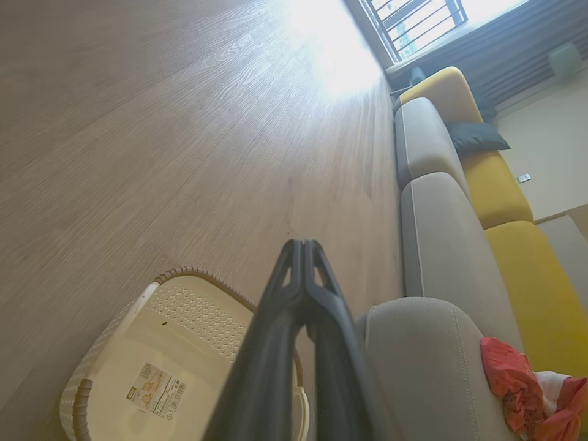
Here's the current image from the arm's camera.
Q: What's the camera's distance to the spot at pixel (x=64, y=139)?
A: About 50.2 centimetres.
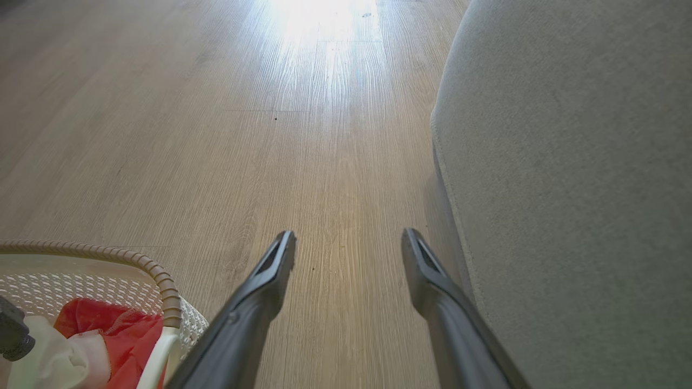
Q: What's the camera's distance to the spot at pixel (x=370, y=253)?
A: About 37.1 centimetres.
